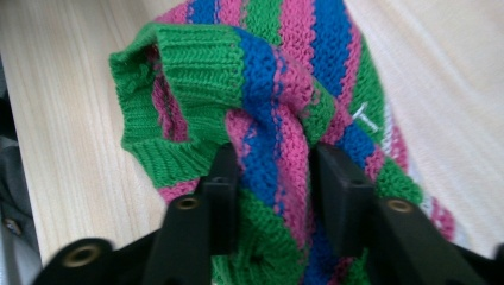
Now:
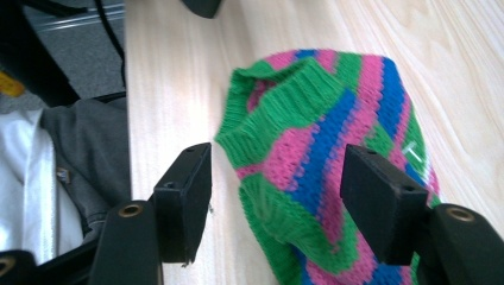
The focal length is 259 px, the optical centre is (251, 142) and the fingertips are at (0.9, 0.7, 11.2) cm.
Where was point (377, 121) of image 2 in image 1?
[314, 77]
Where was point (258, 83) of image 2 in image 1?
[156, 66]
